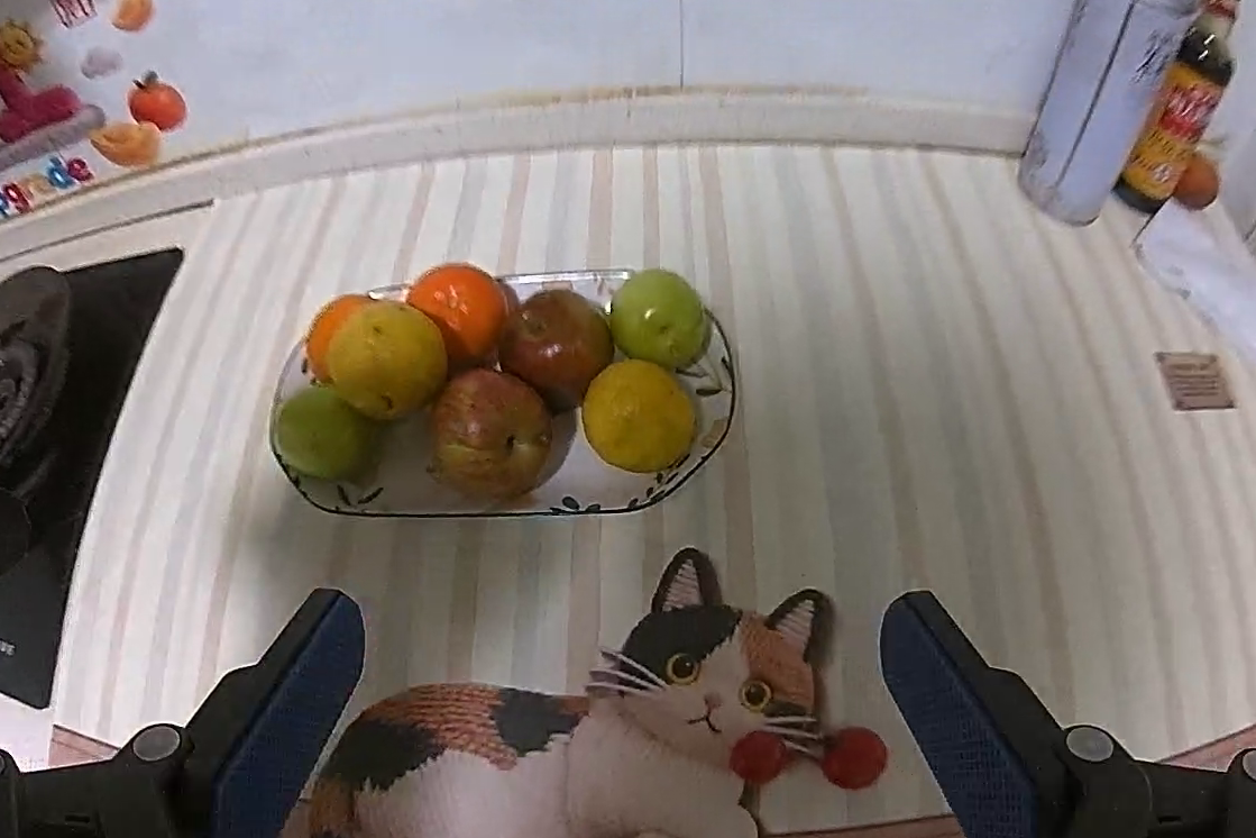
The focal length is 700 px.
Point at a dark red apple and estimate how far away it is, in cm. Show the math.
Position in the image: (489, 420)
Edges: (490, 499), (492, 370)
Apparent size = √((492 − 490)² + (499 − 370)²) = 129 px
Real size ≈ 6.4 cm
Depth = focal length × real size ÷ apparent size = 700 × 6.4 ÷ 129 = 34.7 cm
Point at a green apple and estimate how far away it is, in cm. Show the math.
Position in the image: (658, 315)
Edges: (612, 303), (709, 331)
Apparent size = √((709 − 612)² + (331 − 303)²) = 101 px
Real size ≈ 5.4 cm
Depth = focal length × real size ÷ apparent size = 700 × 5.4 ÷ 101 = 37.4 cm
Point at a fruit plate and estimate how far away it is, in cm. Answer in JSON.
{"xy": [577, 486], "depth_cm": 37.1}
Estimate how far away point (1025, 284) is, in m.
0.435
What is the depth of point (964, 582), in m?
0.337
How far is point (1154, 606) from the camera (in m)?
0.312
